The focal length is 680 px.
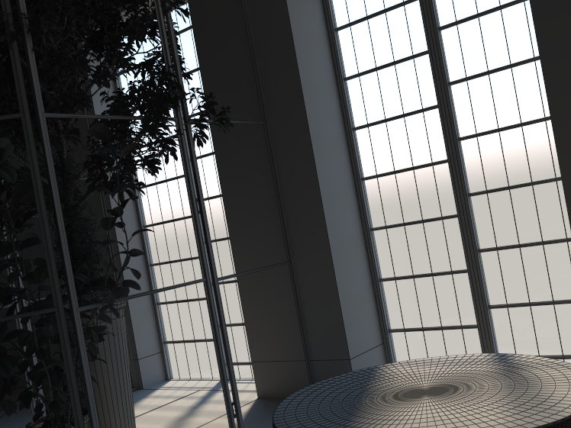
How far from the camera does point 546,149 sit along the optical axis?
476 cm

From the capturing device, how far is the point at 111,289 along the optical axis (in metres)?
4.02

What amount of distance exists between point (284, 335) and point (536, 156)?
2.35 metres

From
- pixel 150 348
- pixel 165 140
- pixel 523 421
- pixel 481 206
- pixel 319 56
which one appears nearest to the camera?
pixel 523 421

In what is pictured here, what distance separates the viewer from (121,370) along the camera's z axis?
482 cm

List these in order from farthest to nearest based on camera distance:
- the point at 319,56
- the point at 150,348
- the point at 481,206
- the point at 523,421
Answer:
the point at 150,348, the point at 319,56, the point at 481,206, the point at 523,421

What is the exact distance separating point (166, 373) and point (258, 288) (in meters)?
2.18

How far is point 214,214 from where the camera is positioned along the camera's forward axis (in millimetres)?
6628

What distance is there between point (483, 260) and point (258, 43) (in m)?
2.42

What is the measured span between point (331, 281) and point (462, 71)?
6.02 feet

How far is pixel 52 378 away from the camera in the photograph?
14.5ft

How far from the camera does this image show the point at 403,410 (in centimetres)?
343

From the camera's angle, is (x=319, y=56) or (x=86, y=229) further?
(x=319, y=56)

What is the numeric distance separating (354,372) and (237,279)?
1.67 metres

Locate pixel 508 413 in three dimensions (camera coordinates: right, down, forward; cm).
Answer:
(102, 91, 312)

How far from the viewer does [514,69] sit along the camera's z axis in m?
4.85

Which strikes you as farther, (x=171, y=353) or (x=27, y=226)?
(x=171, y=353)

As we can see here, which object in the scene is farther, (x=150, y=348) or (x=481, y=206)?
(x=150, y=348)

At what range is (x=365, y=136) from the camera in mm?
5583

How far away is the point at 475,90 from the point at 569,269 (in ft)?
4.70

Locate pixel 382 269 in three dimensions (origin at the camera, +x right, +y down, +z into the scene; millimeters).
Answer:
(791, 459, 5594)

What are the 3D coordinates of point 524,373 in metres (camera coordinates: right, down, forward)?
(1.30, 0.87, 3.74)

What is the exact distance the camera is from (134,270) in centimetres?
392
